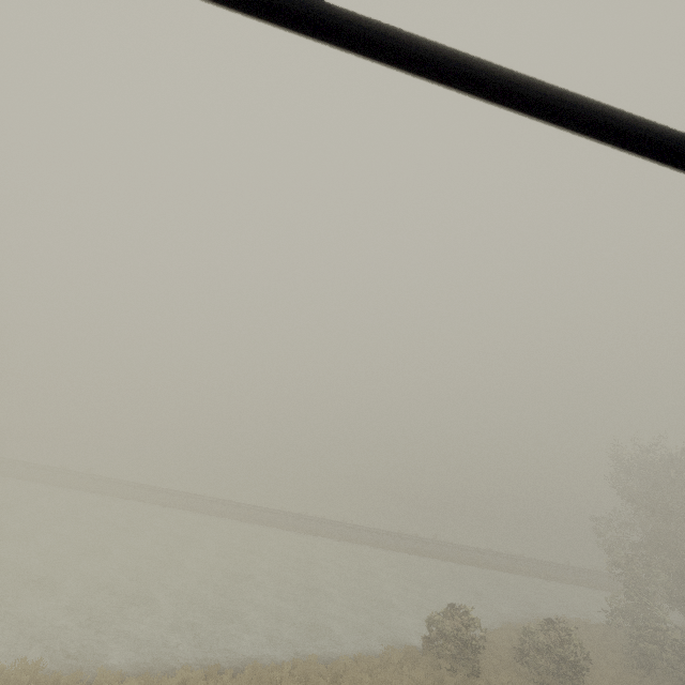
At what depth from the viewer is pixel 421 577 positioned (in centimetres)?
3173

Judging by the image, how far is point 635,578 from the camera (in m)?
23.9

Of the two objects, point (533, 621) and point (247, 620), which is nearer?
point (247, 620)

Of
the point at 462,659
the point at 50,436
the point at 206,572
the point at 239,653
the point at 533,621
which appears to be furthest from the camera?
the point at 50,436

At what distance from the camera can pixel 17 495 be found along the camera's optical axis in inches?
1265

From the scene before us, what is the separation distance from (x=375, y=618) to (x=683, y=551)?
72.1ft

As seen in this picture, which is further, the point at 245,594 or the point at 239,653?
the point at 245,594

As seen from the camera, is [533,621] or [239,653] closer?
[239,653]

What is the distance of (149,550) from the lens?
2605 centimetres

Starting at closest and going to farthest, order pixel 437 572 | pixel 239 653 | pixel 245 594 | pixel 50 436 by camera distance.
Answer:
1. pixel 239 653
2. pixel 245 594
3. pixel 437 572
4. pixel 50 436

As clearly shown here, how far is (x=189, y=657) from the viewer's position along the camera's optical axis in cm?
1531

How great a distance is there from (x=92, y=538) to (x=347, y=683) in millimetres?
22449

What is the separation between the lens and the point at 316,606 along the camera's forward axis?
73.8 ft

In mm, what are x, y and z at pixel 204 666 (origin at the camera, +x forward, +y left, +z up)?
(14898, 5983, -14084)
